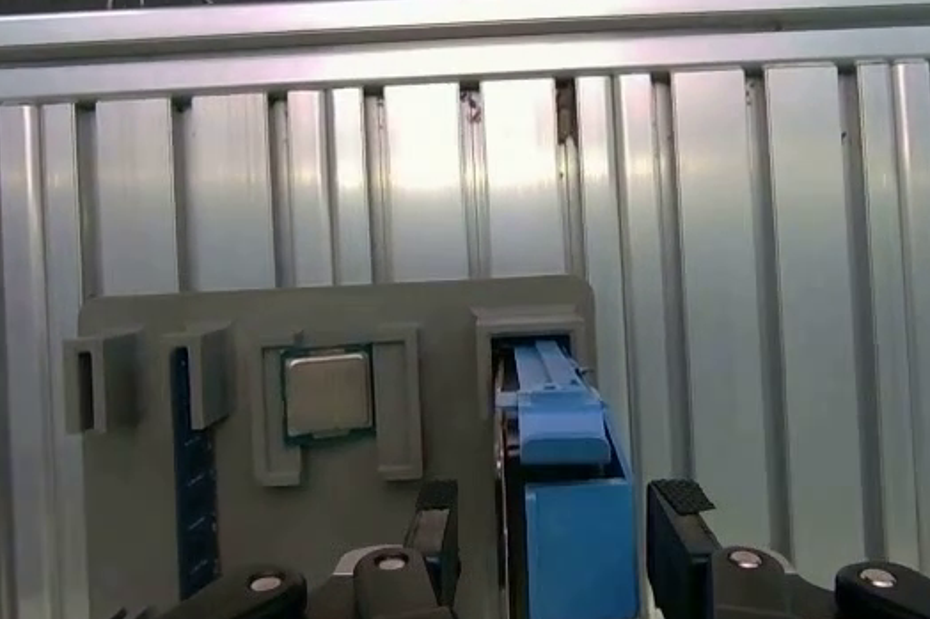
Between the long blue strip located at (183, 472) and the slatted metal table located at (797, 337), what's the distance? 9.8 inches
Tell me if the square silver chip located at (323, 394) would slide into a 0.7 inches opening without touching the sides. nope
How far does the camera sit from the grey holder located at (425, 313)? 11.1 inches
Tell me the distance between the camera and the square silver chip located at (323, 394). 10.7 inches
